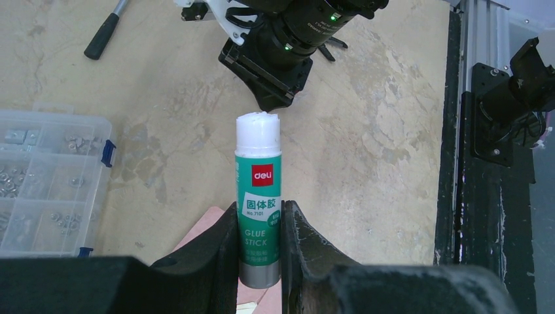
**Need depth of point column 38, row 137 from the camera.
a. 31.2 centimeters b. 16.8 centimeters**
a

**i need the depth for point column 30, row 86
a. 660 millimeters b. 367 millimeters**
b

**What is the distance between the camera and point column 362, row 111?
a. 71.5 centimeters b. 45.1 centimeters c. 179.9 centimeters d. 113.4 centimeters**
b

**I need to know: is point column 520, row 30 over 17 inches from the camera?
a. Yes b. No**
a

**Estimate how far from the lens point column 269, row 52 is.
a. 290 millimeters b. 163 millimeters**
a

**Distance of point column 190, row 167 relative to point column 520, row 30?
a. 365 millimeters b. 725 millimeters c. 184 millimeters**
b

